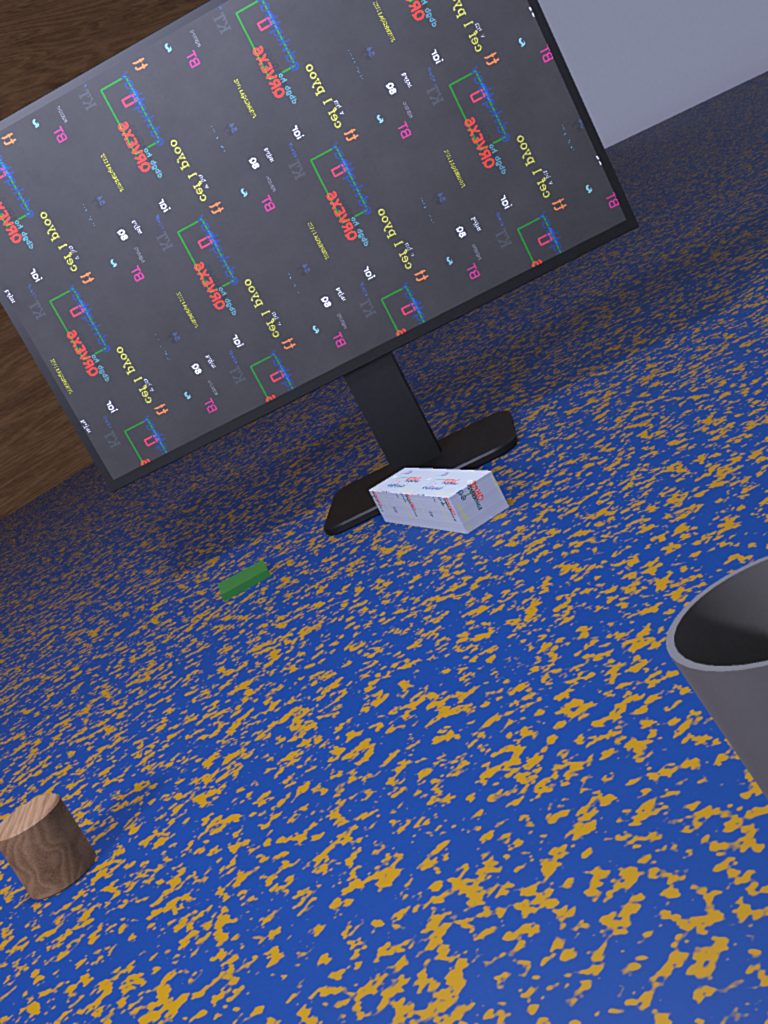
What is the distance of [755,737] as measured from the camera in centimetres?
41.2

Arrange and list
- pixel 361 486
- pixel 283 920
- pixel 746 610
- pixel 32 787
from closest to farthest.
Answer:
1. pixel 746 610
2. pixel 283 920
3. pixel 32 787
4. pixel 361 486

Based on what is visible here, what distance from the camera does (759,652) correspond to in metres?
0.47

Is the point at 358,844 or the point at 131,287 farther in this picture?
the point at 131,287

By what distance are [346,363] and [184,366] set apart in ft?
0.56

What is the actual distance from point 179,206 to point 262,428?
42.67 inches

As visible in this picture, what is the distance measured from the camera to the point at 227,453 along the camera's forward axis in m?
2.24

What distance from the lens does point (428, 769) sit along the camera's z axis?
66.8cm

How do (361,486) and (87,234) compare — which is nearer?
(87,234)

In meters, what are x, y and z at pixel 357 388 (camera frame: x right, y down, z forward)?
(-0.028, -0.130, 1.306)

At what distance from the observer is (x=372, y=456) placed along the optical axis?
155.2cm

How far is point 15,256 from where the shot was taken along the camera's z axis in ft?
4.18

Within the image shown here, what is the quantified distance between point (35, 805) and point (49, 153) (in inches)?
28.66

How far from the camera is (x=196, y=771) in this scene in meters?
0.84

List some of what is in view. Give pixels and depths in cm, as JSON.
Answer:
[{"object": "monitor", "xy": [291, 218], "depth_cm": 125.2}, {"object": "tile", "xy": [244, 580], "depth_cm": 124.1}]

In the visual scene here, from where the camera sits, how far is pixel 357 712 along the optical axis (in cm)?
79.3

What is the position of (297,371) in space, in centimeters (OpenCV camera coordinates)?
(-9.0, -14.7, 129.4)

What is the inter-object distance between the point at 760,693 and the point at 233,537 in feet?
3.78
